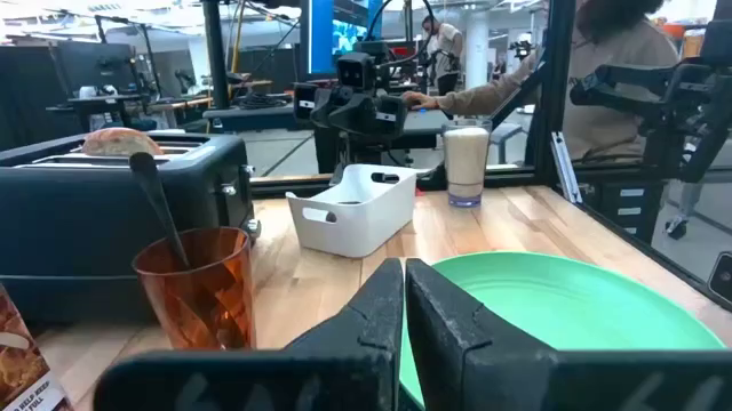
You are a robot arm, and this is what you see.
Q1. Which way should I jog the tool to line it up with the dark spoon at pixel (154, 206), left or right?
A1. left

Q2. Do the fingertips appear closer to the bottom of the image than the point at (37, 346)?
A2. no

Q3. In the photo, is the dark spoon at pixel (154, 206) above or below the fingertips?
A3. above

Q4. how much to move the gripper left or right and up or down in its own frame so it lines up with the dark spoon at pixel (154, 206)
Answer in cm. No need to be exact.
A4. left by 20 centimetres, down by 5 centimetres

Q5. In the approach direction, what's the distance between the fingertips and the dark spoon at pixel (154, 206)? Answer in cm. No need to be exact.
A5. 21 centimetres

